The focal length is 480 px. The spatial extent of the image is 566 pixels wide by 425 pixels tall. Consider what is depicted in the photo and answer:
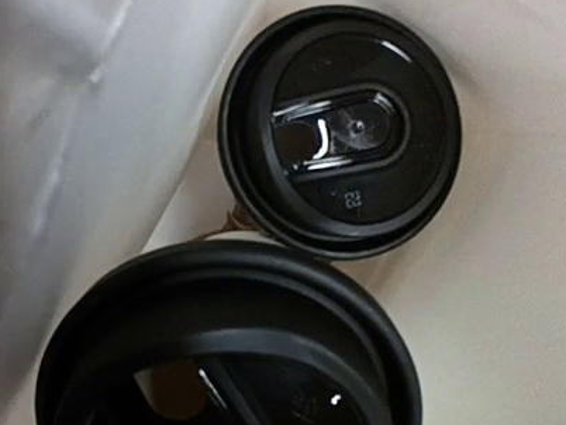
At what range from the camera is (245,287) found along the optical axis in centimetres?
8.6

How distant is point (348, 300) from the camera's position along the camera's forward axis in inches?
3.59

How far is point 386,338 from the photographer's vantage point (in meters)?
0.094

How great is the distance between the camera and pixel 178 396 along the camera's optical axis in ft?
0.275

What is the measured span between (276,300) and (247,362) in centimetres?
1.2

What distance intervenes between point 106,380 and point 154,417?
15 millimetres

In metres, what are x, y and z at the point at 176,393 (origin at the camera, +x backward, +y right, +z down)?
(-0.084, -0.019, 0.034)

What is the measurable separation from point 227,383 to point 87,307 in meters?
0.031

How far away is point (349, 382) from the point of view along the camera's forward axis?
0.080m

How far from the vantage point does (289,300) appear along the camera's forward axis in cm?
8.6

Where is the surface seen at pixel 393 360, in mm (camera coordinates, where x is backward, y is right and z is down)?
(-94, 23, 30)

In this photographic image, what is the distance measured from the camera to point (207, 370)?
0.269ft

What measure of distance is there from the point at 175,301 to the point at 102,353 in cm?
1.6

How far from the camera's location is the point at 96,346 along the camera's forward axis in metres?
0.080

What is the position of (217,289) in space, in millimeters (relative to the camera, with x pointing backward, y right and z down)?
(-85, -12, 14)

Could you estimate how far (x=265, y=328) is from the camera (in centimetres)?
7.8
